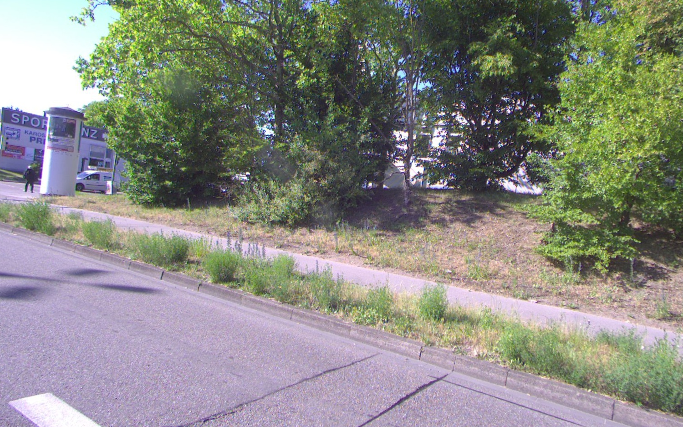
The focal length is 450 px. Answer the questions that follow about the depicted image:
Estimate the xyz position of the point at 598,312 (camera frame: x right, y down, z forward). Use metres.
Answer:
(4.68, 1.73, 7.79)

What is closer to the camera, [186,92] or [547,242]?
[547,242]

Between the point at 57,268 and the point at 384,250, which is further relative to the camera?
the point at 384,250

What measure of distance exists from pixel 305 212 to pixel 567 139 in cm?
764

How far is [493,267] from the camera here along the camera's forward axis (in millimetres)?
10054

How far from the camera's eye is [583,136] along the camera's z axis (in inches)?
391

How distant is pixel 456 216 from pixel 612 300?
18.2ft

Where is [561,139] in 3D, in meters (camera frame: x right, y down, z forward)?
(5.54, -1.80, 10.93)

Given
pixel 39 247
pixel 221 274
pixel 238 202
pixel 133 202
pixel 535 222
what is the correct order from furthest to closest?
pixel 133 202, pixel 238 202, pixel 535 222, pixel 39 247, pixel 221 274

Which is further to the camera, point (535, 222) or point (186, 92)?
point (186, 92)

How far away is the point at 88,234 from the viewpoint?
32.9ft

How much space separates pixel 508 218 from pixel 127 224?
1158 centimetres

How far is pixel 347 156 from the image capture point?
15600 millimetres

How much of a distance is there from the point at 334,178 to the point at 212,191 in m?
5.86

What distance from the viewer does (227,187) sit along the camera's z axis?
16.2 m

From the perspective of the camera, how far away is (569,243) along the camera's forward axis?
9.90 m

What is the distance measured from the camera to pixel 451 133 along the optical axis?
54.0 feet

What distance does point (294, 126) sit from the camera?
1647 cm

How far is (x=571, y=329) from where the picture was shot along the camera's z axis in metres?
5.71

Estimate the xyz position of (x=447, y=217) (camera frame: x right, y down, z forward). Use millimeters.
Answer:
(3182, 103, 13232)

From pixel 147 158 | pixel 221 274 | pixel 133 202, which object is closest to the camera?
pixel 221 274

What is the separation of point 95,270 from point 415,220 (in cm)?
829

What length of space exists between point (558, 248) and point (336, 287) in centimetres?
545
